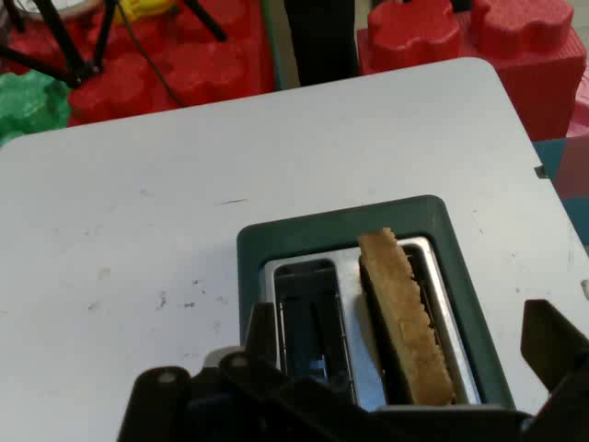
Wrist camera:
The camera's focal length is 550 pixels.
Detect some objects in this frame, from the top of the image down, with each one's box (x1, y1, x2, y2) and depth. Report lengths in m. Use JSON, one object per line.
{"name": "red foam block", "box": [358, 0, 586, 141], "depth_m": 0.792}
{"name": "black tripod", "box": [0, 0, 226, 88], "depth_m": 0.849}
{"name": "red foam block", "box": [70, 0, 274, 125], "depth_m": 0.855}
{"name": "red foam block", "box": [7, 21, 65, 74], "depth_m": 0.923}
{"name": "bread slice", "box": [358, 227, 455, 405], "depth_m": 0.219}

